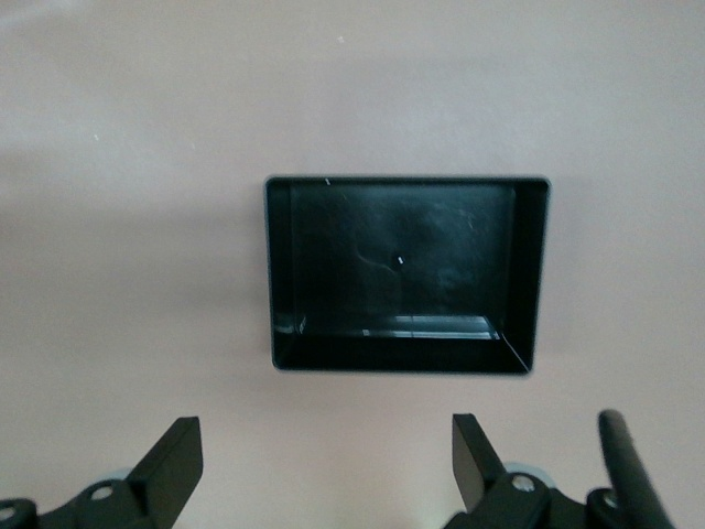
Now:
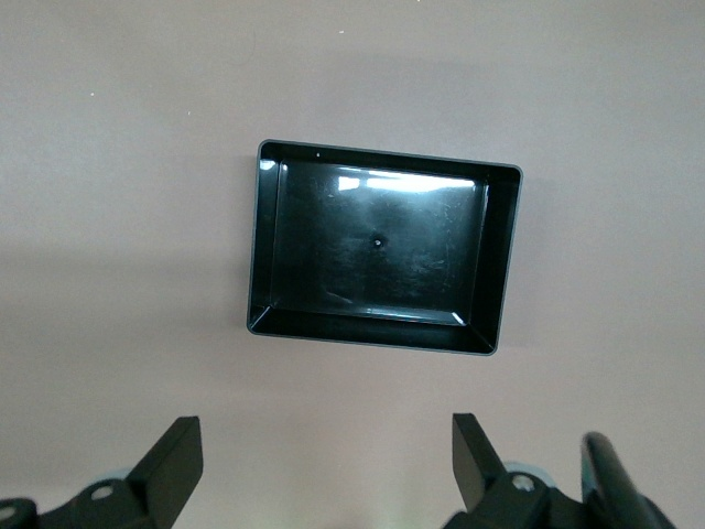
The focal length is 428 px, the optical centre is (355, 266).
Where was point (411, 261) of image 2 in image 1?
[436, 276]
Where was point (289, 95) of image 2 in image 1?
[292, 115]
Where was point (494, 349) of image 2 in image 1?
[530, 370]
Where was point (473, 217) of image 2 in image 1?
[499, 225]
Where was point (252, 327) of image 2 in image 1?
[278, 362]
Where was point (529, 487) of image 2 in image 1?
on the gripper
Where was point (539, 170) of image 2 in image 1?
[570, 166]
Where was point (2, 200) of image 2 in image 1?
[28, 249]
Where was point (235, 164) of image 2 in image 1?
[245, 193]
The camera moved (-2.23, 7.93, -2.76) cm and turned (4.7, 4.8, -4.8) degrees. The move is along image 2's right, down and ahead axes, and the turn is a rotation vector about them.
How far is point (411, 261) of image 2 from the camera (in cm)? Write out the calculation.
In image 1: (436, 276)
Lens distortion: small
Corrected for the turn = (436, 276) rotated by (-4.7, -4.8, 4.8) degrees = (397, 316)
Disparity in y = 316 - 261 = 55 px
Pixels from centre = 316 - 266 = 50 px
Depth = (focal length * move down - pixels from centre * move ahead) / disparity = (428 * 7.93 - 50 * (-2.76)) / 55 = (3394.04 - (-138)) / 55 = 3532.04 / 55 = 64.2 cm
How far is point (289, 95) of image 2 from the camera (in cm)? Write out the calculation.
In image 1: (292, 115)
Lens distortion: small
Corrected for the turn = (292, 115) rotated by (-4.7, -4.8, 4.8) degrees = (268, 145)
Disparity in y = 145 - 95 = 50 px
Pixels from centre = 145 - 266 = -121 px
Depth = (focal length * move down - pixels from centre * move ahead) / disparity = (428 * 7.93 - (-121) * (-2.76)) / 50 = (3394.04 - 333.96) / 50 = 3060.08 / 50 = 61.2 cm
